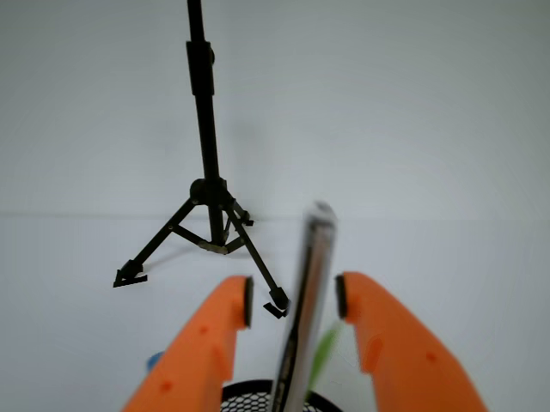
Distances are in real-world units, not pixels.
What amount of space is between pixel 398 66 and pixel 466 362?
30.3 centimetres

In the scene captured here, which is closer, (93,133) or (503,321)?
(503,321)

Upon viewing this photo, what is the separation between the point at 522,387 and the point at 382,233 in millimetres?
201

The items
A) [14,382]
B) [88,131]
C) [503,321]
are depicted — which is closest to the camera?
[14,382]

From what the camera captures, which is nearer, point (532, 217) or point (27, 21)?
point (27, 21)

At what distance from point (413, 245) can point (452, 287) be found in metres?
0.068

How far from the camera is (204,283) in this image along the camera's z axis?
30.4 centimetres

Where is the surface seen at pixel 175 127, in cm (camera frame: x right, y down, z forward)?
(-13.2, -10.1, 35.5)

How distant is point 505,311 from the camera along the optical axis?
0.284m

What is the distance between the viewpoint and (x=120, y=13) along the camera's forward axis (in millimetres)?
308

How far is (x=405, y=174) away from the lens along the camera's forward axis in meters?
0.385

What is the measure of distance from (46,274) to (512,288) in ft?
1.617

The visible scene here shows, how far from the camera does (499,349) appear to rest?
24.8cm

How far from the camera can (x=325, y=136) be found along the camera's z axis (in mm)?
363

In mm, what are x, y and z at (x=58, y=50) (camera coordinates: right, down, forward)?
(-250, -178, 320)

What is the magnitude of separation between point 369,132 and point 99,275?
347mm

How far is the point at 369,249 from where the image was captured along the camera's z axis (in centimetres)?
35.6

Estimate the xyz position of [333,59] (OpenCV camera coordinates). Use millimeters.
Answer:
(55, -169, 327)

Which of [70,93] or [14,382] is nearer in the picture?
[14,382]

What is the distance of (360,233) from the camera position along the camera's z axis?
38.1 centimetres

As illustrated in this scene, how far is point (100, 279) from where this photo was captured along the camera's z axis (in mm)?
305

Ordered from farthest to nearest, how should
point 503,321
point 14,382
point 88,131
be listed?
1. point 88,131
2. point 503,321
3. point 14,382

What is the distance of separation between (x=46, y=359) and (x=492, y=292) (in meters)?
0.413
